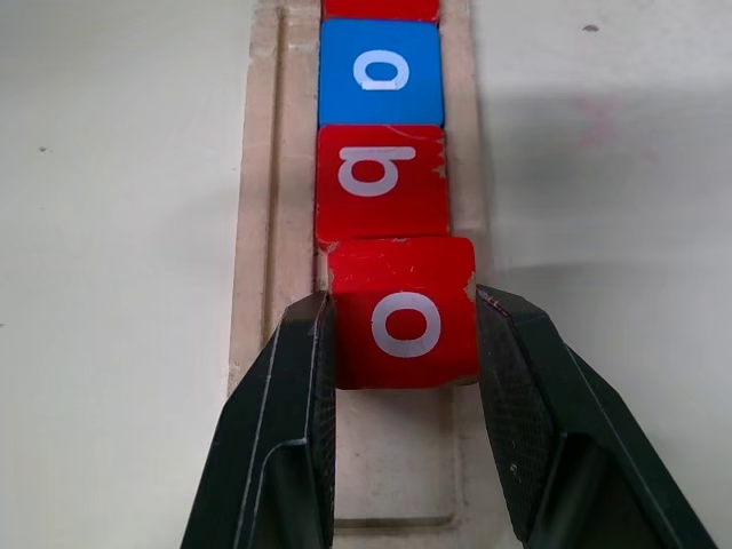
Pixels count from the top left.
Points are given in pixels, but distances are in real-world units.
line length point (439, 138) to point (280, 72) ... 0.049 meters
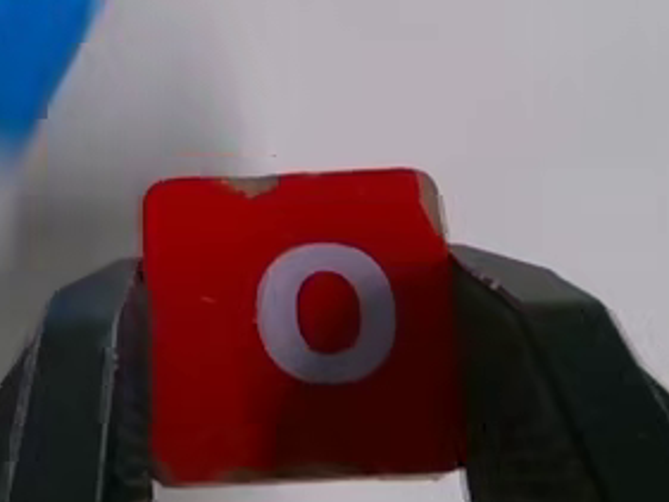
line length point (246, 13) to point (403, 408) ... 0.082 meters
